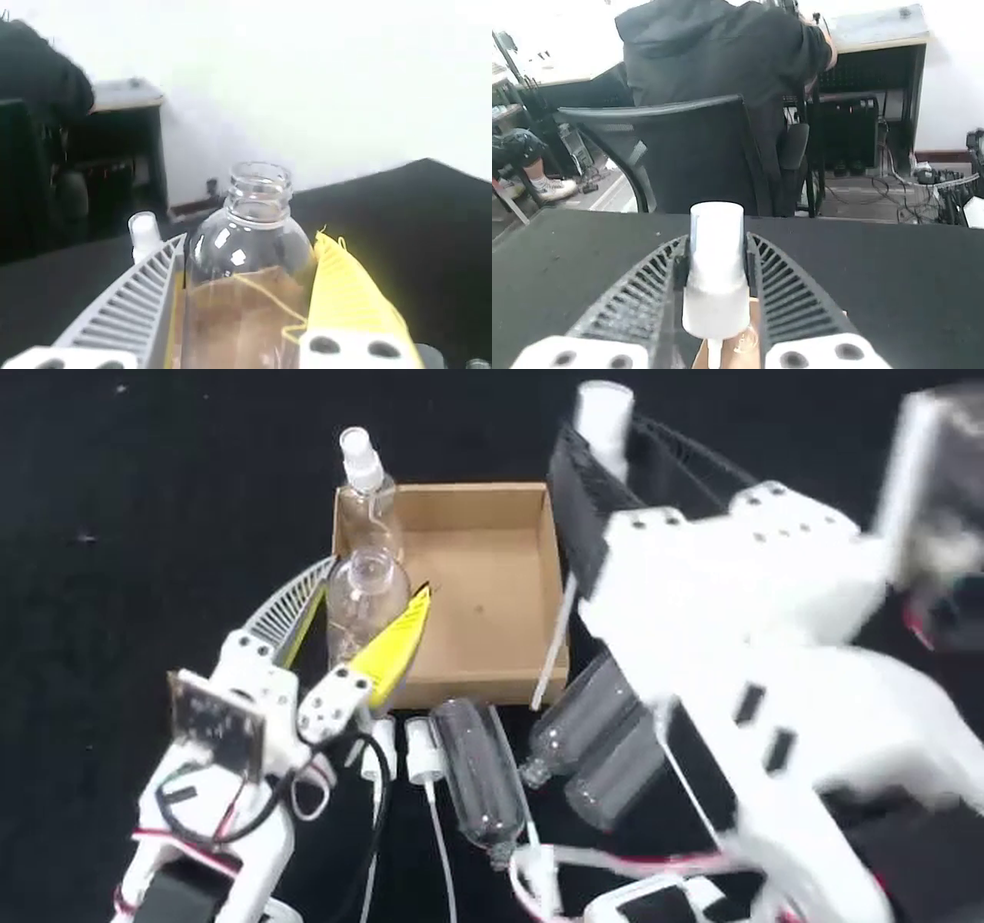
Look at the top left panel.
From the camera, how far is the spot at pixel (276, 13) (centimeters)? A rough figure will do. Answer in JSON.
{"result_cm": 107}

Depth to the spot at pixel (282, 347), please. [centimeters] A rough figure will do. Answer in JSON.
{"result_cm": 11}

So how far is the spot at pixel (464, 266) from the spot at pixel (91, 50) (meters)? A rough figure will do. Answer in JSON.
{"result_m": 1.59}

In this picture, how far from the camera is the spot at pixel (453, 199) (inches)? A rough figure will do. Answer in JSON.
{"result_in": 25}

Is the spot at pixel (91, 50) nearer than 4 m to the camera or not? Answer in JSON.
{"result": true}

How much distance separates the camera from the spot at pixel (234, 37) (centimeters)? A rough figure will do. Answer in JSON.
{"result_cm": 126}

